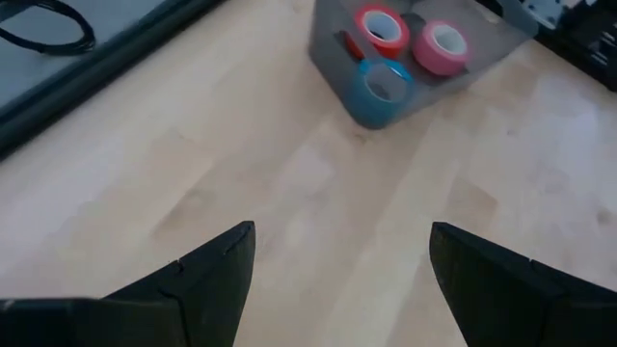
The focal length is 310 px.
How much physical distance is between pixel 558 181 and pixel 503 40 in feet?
0.54

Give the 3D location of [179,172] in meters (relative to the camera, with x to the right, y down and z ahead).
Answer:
(-0.103, -0.004, 0.245)

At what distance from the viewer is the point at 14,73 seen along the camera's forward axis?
0.24 m

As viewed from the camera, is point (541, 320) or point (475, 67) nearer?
point (541, 320)

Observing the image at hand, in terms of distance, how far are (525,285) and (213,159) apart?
0.758ft

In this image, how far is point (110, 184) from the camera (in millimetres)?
228

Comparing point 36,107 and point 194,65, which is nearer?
point 36,107

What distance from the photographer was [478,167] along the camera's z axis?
319 mm

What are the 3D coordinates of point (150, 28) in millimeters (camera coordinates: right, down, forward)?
(-141, -131, 272)

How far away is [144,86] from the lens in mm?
266

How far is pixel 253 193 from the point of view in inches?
9.93

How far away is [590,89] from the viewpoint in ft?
1.37

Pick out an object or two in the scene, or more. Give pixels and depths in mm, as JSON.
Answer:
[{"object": "grey bin", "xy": [337, 67], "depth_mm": 288}]

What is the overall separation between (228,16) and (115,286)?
26.7 cm

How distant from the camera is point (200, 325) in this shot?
0.219ft

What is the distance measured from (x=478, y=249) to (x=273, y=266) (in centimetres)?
17.6

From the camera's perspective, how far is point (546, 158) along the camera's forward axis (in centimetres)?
34.7

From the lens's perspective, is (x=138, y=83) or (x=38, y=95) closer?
(x=38, y=95)
